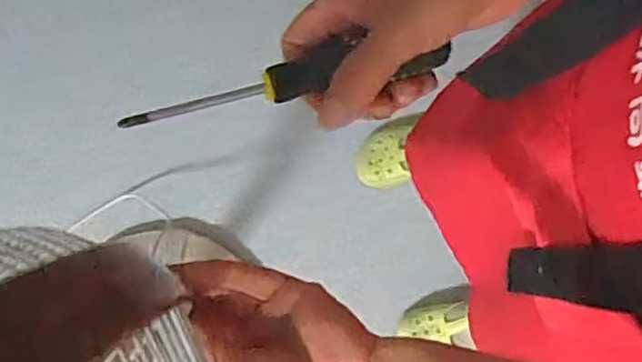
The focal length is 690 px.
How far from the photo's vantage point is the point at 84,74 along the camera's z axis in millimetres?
1355

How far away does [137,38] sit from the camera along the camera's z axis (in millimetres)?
1353

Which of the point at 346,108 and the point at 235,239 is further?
the point at 235,239

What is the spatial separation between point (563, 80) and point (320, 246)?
92.0 cm

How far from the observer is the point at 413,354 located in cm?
31.2

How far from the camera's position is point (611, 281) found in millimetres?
343

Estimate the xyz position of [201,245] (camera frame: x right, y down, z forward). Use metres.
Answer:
(-0.210, 0.112, 1.207)

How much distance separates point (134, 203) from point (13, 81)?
1.537ft

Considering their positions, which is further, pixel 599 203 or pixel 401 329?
pixel 401 329

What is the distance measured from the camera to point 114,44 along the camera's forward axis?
1342 millimetres

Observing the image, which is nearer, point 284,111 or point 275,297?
point 275,297

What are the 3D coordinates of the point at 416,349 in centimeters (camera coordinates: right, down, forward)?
(4.3, 7.7, 31.4)

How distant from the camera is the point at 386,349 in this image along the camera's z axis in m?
0.316

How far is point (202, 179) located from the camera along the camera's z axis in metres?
1.262

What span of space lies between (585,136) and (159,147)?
3.587 ft

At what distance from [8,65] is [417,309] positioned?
99.4 centimetres

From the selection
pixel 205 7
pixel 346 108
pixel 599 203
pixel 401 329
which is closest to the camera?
pixel 346 108

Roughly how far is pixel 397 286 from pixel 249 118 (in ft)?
1.359

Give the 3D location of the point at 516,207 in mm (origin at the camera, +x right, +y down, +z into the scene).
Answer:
(144, 20, 504)

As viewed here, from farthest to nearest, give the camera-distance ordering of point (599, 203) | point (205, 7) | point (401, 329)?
point (205, 7) > point (401, 329) > point (599, 203)

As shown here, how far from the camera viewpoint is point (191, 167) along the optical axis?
4.150ft

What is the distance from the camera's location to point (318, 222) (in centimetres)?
126.9

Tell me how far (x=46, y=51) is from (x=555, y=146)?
1.210m
